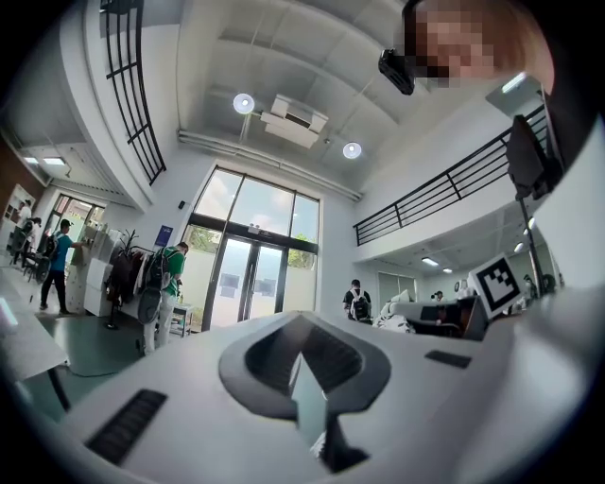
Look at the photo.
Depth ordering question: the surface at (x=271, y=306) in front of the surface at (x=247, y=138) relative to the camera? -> Yes
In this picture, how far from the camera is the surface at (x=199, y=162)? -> The depth of the surface at (x=199, y=162) is 303 cm.
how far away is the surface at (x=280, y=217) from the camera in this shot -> From the lens, the surface at (x=280, y=217) is about 390 cm away.
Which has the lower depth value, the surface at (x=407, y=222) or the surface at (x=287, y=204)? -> From the camera's viewpoint, the closer of the surface at (x=407, y=222) and the surface at (x=287, y=204) is the surface at (x=407, y=222).
